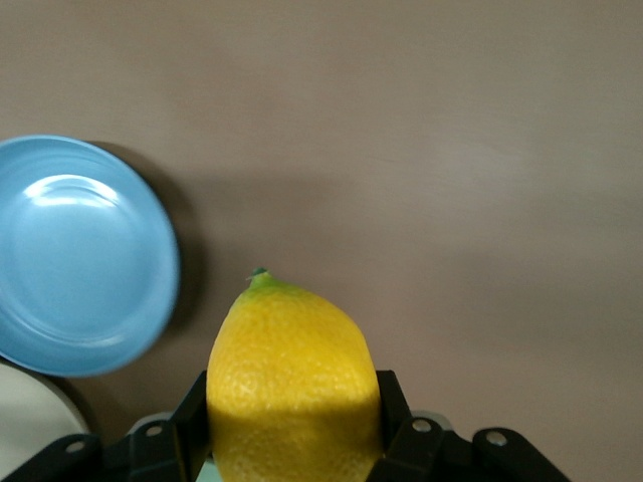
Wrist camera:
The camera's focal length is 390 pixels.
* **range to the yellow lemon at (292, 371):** 10.9 cm
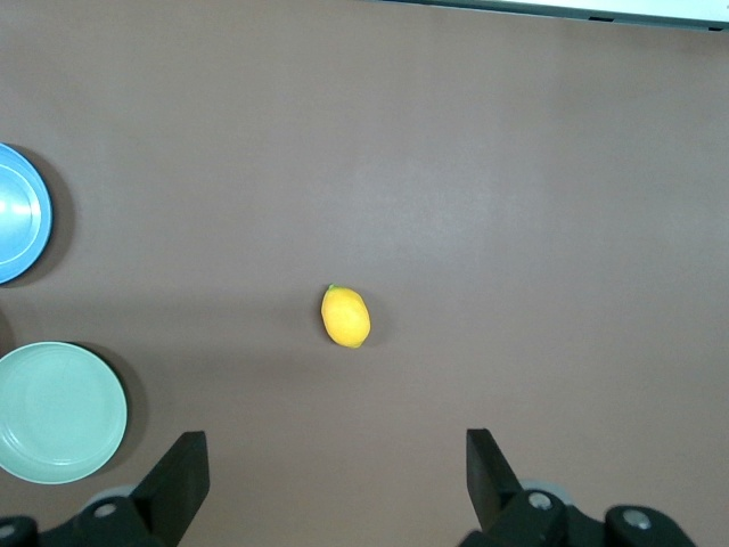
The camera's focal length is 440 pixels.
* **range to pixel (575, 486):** 65.8 cm
